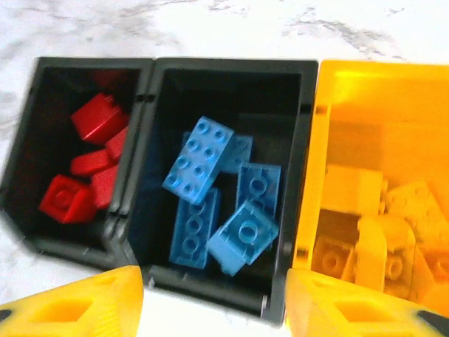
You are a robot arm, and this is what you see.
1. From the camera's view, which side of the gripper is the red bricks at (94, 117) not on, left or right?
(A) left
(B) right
B
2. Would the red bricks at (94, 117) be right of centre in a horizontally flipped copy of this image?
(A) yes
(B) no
A
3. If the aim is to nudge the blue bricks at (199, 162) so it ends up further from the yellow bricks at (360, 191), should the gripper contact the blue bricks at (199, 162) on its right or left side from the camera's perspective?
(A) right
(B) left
A
